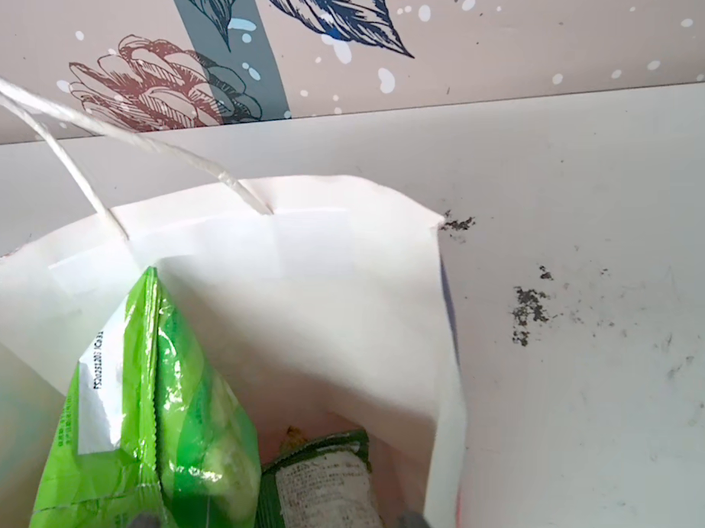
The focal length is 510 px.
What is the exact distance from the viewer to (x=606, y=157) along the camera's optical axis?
483 millimetres

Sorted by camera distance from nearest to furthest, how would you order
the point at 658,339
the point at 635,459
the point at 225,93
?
the point at 635,459, the point at 658,339, the point at 225,93

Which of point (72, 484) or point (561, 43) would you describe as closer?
point (72, 484)

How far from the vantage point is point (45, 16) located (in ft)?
1.67

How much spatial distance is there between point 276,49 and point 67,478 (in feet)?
1.46

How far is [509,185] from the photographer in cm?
48.5

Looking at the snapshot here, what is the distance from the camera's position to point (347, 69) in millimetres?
541

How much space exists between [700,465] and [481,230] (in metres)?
0.21

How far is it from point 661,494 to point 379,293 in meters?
0.25

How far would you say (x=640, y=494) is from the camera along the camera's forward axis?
35.7 centimetres

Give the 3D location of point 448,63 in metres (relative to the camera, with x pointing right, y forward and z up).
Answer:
(0.092, 0.527, 0.189)

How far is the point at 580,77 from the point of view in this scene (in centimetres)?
53.0

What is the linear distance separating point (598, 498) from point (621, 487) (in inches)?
0.62

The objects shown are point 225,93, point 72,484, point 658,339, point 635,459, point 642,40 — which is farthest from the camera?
point 225,93

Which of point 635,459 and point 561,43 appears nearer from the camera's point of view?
point 635,459

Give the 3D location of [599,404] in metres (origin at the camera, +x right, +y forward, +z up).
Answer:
(0.164, 0.386, -0.089)

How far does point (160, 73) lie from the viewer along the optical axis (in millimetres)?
562

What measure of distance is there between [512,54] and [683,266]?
23.0 centimetres

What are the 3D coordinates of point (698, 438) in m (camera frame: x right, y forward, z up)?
(0.215, 0.368, -0.102)

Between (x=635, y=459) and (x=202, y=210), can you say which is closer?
(x=202, y=210)

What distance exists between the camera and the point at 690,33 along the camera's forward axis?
0.49 metres

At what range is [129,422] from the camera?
20.8cm

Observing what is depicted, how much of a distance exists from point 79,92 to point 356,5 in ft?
1.18
